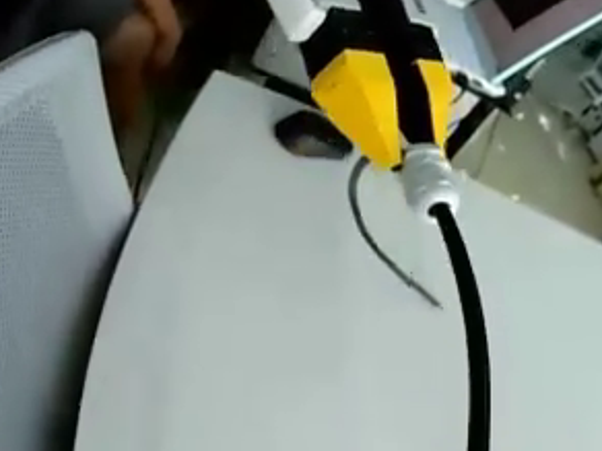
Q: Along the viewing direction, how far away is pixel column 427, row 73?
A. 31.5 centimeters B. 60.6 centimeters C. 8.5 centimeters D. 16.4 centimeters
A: D. 16.4 centimeters
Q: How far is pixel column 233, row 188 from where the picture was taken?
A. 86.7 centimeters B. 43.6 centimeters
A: B. 43.6 centimeters
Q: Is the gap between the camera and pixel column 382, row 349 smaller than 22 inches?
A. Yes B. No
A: A. Yes
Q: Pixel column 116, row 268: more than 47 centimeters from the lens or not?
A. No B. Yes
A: A. No
